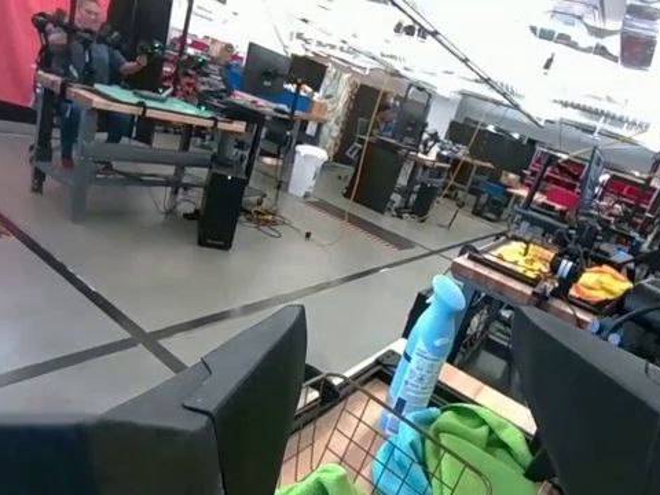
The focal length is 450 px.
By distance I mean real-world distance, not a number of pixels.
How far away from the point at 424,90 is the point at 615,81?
2.102m

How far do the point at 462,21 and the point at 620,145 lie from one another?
2.295 m

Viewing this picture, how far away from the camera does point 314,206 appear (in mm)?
5449

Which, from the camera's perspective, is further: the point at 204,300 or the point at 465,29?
the point at 465,29

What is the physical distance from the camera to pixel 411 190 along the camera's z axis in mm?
5768

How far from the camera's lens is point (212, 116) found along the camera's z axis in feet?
11.848

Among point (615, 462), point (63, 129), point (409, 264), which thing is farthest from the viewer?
point (409, 264)

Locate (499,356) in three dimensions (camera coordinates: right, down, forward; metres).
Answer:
(1.047, 0.673, 2.640)

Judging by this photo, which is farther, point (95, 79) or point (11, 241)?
point (95, 79)

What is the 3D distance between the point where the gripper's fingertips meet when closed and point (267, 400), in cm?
4.4

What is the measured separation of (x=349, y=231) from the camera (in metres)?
4.976

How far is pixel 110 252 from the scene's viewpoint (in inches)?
117.19

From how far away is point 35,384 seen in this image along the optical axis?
1.754 metres

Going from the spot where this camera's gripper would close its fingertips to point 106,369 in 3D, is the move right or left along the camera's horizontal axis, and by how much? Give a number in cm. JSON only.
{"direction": "left", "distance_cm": 94.2}

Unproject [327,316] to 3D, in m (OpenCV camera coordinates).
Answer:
(-0.005, 0.456, 2.941)

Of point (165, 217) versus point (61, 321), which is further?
point (165, 217)

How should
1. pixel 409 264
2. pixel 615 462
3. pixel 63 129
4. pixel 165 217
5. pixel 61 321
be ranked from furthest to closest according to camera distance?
pixel 409 264
pixel 165 217
pixel 63 129
pixel 61 321
pixel 615 462

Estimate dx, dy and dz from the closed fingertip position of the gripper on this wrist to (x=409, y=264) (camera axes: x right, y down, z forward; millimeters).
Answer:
(780, 152, 4304)

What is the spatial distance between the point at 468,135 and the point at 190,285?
13.123 feet

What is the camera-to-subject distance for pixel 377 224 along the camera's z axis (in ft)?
17.896

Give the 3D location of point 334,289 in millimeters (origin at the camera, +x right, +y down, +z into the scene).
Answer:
(46, 317, 3381)

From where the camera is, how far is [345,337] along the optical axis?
2.735m

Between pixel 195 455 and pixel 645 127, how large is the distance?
5671mm

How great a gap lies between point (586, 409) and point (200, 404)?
6.3 cm

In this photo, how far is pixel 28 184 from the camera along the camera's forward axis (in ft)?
11.898

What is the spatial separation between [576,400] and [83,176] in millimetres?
3642

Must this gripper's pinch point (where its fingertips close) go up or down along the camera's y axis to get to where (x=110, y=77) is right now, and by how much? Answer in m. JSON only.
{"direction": "up", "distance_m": 1.293}
